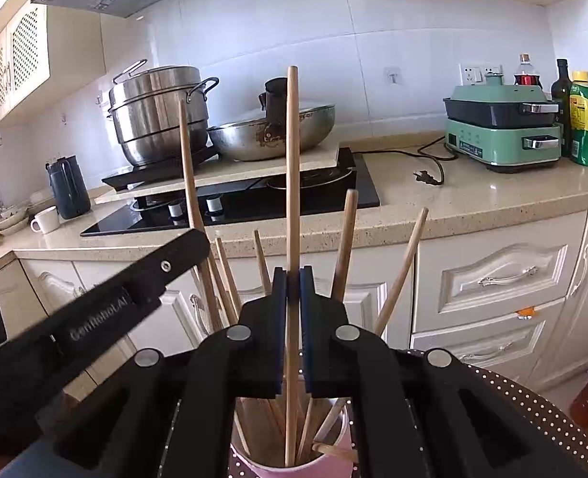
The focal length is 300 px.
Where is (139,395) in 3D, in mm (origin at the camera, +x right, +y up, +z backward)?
(-35, -38, -55)

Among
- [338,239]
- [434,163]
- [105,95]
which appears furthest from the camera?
[105,95]

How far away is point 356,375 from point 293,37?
0.991 meters

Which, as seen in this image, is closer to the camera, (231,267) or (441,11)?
(231,267)

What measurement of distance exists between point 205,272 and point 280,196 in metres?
0.476

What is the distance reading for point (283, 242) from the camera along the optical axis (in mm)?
468

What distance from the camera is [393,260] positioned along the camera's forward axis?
464 millimetres

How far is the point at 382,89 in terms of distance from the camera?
0.829m

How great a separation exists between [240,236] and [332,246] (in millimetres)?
153

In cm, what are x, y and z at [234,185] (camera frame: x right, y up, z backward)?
(-14.1, 12.5, -68.5)

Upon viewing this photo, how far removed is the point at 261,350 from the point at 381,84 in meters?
0.951

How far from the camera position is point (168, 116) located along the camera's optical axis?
0.634 m

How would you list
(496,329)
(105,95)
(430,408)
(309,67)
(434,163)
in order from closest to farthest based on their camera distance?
1. (430,408)
2. (496,329)
3. (434,163)
4. (309,67)
5. (105,95)

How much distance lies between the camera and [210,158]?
79.8 centimetres

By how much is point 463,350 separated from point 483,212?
13.21 inches

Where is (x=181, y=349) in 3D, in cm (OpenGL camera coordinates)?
(-28.4, -29.1, -68.4)

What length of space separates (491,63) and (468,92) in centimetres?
37.3

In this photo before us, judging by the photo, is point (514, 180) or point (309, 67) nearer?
point (514, 180)

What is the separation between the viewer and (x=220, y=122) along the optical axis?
3.147 feet

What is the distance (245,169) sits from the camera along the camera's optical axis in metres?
0.601

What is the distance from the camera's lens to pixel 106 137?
1.059 m

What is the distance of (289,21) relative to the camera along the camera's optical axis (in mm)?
765

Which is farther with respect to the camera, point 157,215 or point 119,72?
point 119,72
